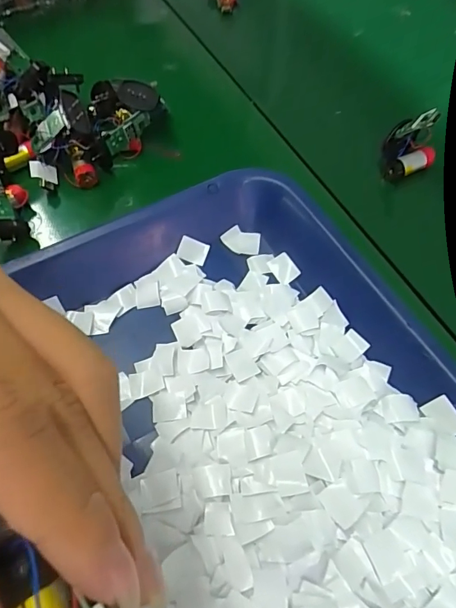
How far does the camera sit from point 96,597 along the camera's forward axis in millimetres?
90

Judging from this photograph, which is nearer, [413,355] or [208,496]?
[208,496]

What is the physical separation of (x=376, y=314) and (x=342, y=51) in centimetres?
65.4

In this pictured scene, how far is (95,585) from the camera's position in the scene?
0.294 ft

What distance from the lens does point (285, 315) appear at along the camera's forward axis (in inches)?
10.82

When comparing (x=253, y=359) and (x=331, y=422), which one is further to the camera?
(x=253, y=359)

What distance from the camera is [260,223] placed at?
307mm

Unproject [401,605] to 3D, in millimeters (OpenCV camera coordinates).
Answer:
(75, 131, 191)

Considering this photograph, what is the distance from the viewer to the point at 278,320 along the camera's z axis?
0.897 ft

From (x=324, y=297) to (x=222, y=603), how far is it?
0.172 m

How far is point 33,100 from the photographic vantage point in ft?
1.091

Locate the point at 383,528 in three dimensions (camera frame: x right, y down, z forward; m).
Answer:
(0.072, 0.103, 0.203)

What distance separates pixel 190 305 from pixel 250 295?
0.127 ft

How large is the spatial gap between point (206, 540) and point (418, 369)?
140mm

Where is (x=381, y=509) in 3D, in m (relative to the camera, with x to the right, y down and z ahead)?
(0.073, 0.097, 0.210)

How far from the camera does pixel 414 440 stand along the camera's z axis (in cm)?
22.5

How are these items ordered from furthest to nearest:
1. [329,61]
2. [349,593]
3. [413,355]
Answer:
[329,61], [413,355], [349,593]

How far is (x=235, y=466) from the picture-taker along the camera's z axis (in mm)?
226

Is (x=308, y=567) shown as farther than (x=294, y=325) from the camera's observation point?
No

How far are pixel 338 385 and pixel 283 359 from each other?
3.4 cm

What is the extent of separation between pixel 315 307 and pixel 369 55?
0.656 meters

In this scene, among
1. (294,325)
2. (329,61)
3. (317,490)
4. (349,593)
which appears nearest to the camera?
(349,593)

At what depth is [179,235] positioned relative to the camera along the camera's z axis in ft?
0.961
